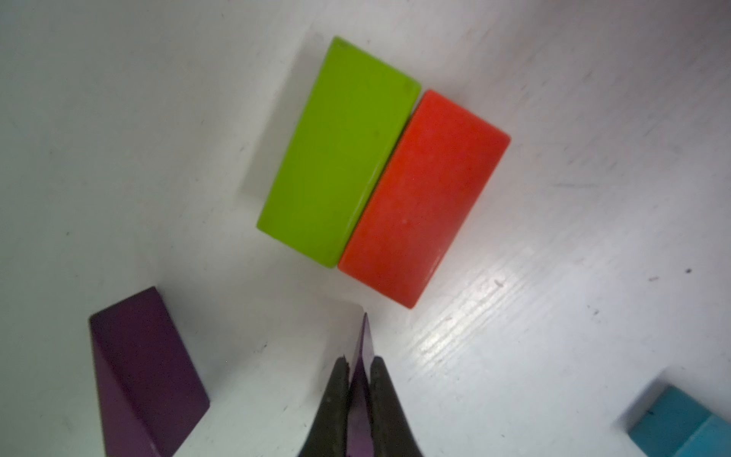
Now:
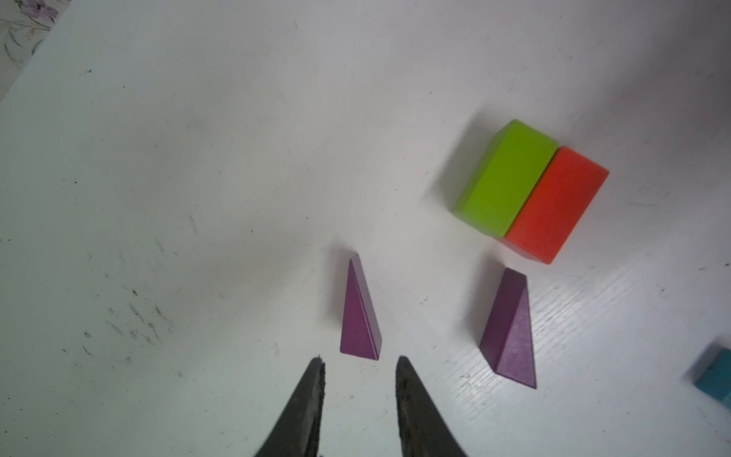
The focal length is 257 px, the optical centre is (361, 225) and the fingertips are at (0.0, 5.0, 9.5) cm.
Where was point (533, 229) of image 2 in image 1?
[382, 250]
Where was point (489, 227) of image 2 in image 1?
[312, 250]
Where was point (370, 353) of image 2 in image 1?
[150, 454]
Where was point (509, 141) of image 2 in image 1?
[326, 75]
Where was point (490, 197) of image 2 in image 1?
[304, 188]
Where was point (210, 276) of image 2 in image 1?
out of view
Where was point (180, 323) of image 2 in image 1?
out of view
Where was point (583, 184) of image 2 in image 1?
[465, 164]
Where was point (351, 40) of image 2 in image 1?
out of view
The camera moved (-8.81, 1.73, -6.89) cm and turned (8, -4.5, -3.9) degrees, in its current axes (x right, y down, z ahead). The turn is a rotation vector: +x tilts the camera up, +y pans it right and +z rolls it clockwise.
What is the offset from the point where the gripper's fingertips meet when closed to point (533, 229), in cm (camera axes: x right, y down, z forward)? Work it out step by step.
Same point in image 1: (382, 250)
Lens distortion: small
Corrected for the turn = (382, 250) rotated by (-8, 4.5, 3.9) degrees = (400, 290)
Disparity in x = 400 − 533 = -133 px
Pixels from centre = 400 − 361 = 39 px
Depth = (focal length × move right − pixels from centre × move ahead) / disparity = (257 × (-8.81) − 39 × (-6.89)) / (-133) = (-2264.17 − (-268.71)) / (-133) = -1995.46 / (-133) = 15.0 cm
Right of the camera = (x − centre x) × depth / focal length = (533 − 361) × 15.0 / 257 = 10.0 cm
Down from the camera = (y − centre y) × depth / focal length = (229 − 225) × 15.0 / 257 = 0.2 cm
Offset = (right, down, depth) − fingertips = (10.0, 0.2, 15.0) − (0.0, 5.0, 9.5) = (10.0, -4.8, 5.5) cm
Between the fingers? no
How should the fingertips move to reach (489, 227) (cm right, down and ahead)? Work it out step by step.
Same point in image 1: (312, 250)
Lens distortion: small
Corrected for the turn = (312, 250) rotated by (-8, 4.5, 3.9) degrees = (329, 284)
Disparity in x = 329 − 489 = -160 px
Pixels from centre = 329 − 361 = -32 px
Depth = (focal length × move right − pixels from centre × move ahead) / disparity = (257 × (-8.81) − (-32) × (-6.89)) / (-160) = (-2264.17 − 220.48) / (-160) = -2484.65 / (-160) = 15.5 cm
Right of the camera = (x − centre x) × depth / focal length = (489 − 361) × 15.5 / 257 = 7.7 cm
Down from the camera = (y − centre y) × depth / focal length = (227 − 225) × 15.5 / 257 = 0.1 cm
Offset = (right, down, depth) − fingertips = (7.7, 0.1, 15.5) − (0.0, 5.0, 9.5) = (7.7, -4.9, 6.0) cm
Between the fingers? no
